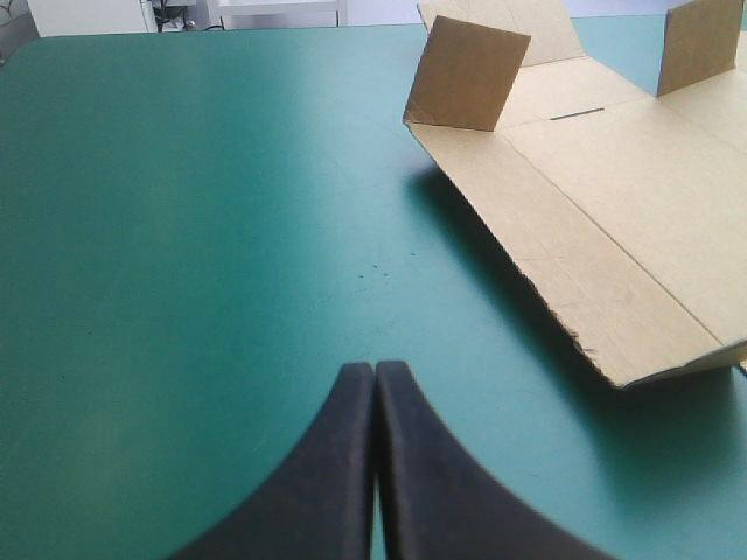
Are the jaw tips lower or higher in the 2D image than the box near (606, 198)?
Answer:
The jaw tips are lower in the 2D image.
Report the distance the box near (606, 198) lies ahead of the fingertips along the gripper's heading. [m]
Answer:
Approximately 0.311 m.
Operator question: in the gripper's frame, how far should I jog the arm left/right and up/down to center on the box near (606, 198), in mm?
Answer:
Move the gripper 175 mm to the right and 43 mm down.
